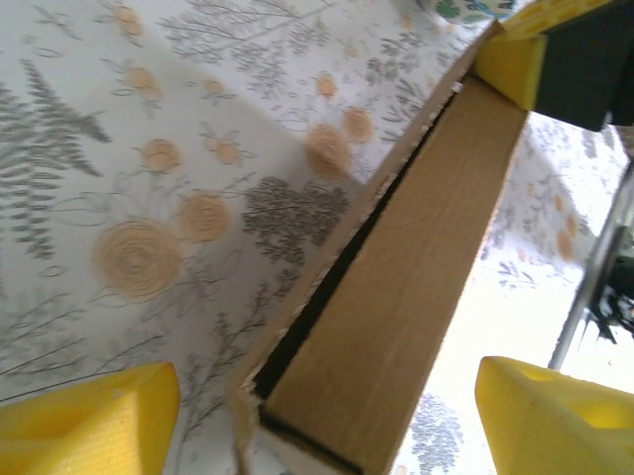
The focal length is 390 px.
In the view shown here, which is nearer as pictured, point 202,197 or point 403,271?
point 403,271

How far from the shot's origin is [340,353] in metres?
0.123

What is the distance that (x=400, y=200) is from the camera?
15.6cm

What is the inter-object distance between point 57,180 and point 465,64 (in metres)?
0.204

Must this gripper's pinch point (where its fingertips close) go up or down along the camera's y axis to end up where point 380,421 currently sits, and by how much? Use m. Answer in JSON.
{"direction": "down", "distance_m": 0.020}

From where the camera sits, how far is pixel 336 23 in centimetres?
30.6

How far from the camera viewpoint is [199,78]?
23.0cm

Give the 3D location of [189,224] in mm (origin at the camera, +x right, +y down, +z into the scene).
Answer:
(-72, -8, 212)

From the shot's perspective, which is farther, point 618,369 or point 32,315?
point 618,369

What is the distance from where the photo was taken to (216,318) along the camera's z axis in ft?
0.692

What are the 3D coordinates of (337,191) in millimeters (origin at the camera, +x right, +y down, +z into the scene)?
(12, -33, 277)

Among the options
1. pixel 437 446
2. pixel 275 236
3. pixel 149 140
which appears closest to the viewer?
pixel 149 140

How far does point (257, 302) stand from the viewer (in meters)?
0.227

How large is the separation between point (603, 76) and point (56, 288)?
259mm

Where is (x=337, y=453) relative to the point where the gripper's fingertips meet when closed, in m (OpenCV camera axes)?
(0.003, 0.026, 0.014)

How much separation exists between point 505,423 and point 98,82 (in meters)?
0.227

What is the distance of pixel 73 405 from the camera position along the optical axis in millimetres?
72

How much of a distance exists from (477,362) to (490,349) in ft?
0.077

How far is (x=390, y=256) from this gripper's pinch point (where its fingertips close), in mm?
61

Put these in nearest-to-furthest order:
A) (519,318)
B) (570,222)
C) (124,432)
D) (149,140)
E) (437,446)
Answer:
(124,432) → (149,140) → (437,446) → (519,318) → (570,222)

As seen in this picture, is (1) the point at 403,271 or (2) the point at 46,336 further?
(2) the point at 46,336

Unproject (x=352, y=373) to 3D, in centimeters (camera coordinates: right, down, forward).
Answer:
(1.0, 4.2, 12.0)

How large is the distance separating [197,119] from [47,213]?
9.4 cm

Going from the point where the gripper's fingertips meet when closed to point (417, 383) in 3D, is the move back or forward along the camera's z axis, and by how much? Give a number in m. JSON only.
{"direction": "forward", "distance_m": 0.028}

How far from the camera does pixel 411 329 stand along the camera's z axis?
5.15 inches

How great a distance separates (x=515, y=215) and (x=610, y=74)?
10.64 inches

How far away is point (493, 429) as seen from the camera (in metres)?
0.085
